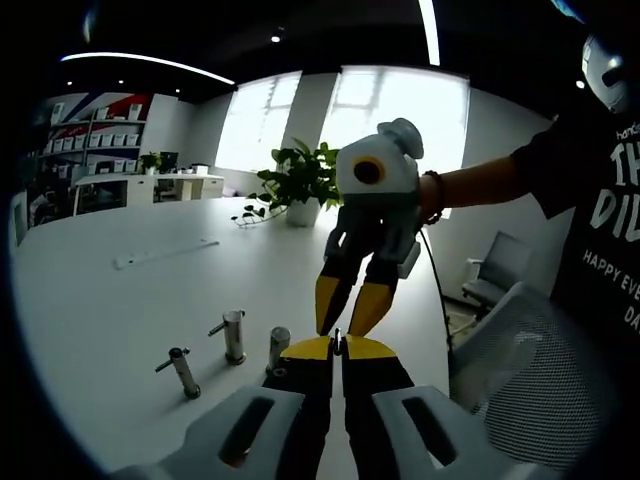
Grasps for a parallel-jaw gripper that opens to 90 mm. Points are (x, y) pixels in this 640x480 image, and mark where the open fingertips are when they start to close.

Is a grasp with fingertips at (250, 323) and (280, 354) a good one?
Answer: No

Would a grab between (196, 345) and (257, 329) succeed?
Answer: Yes

